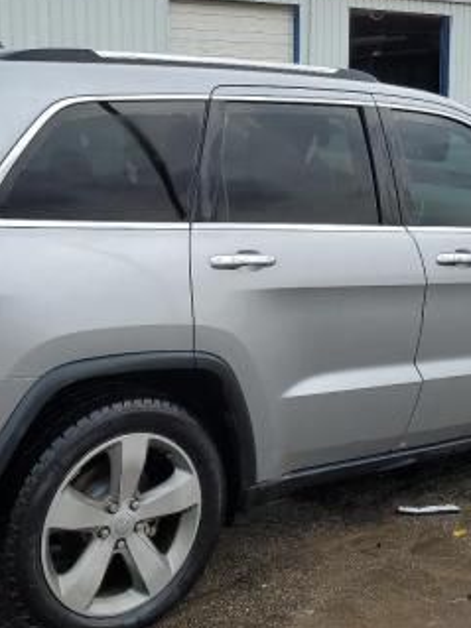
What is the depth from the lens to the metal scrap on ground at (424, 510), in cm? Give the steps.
Edges: (396, 511), (460, 508)
Real size across the line of sight ≈ 26.6 cm
Apparent size = √((460 − 396)² + (511 − 508)²) = 64 px
Focal length ≈ 1090 px
Depth = focal length × real size / apparent size = 1090 × 26.6 / 64 = 453.0 cm
